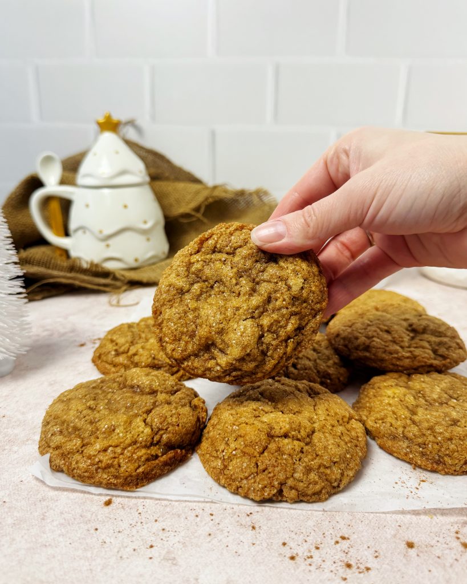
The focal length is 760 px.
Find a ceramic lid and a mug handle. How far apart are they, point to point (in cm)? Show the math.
Ceramic lid: pixel (111, 161), depth ≈ 66.4 cm
Mug handle: pixel (40, 216), depth ≈ 68.8 cm
Offset in the image plane ≈ 8.3 cm
Depth offset = 68.8 − 66.4 = 2.4 cm
Straight-line distance = √(offset in the image plane² + depth offset²) = √(8.3² + 2.4²) = 8.6 cm
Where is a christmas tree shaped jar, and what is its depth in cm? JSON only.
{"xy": [105, 205], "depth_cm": 66.1}
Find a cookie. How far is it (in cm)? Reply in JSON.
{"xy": [237, 307], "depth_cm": 43.2}
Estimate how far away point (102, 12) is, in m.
0.770
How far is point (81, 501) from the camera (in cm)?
41.2
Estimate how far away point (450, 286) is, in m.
0.683
